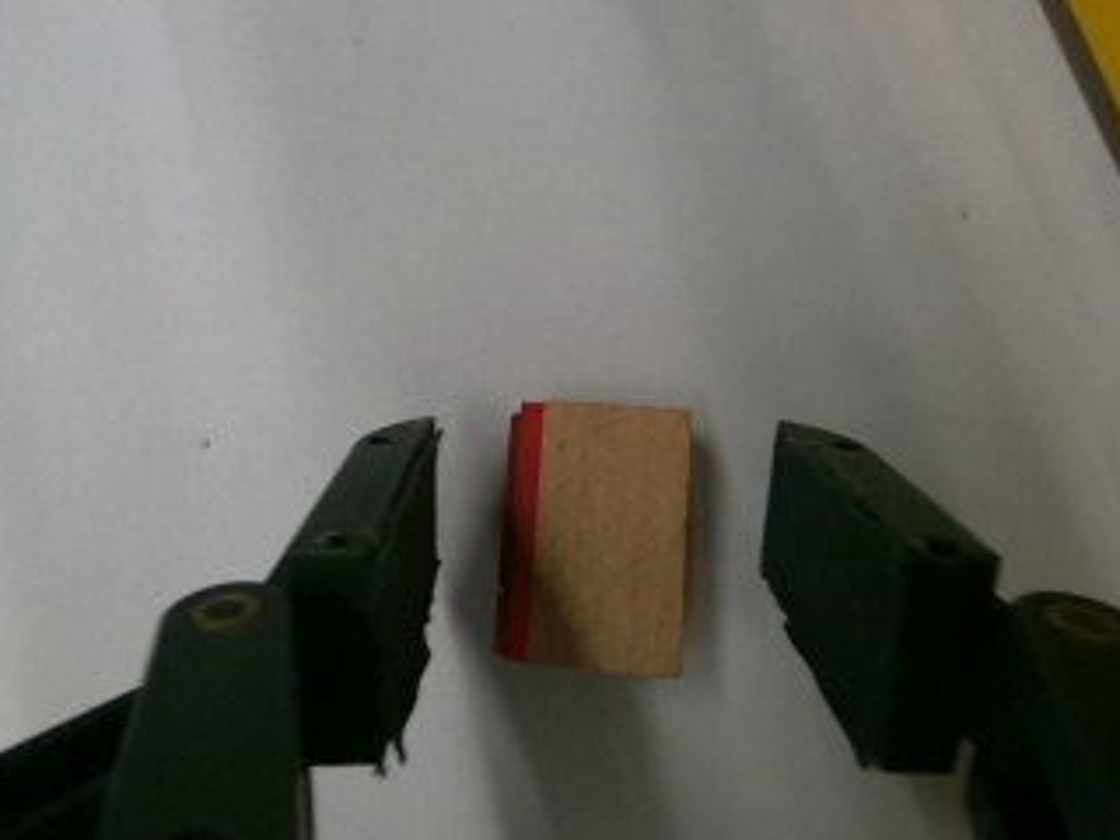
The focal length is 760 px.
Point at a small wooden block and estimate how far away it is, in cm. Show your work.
Position in the image: (600, 533)
Opposite edges: (586, 670), (606, 404)
Apparent span = √((606 − 586)² + (670 − 404)²) = 267 px
Actual span ≈ 3.5 cm
Distance from the camera = focal length × actual span ÷ apparent span = 760 × 3.5 ÷ 267 = 10.0 cm
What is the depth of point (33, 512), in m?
0.12
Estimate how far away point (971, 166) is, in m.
0.12
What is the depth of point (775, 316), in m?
0.12
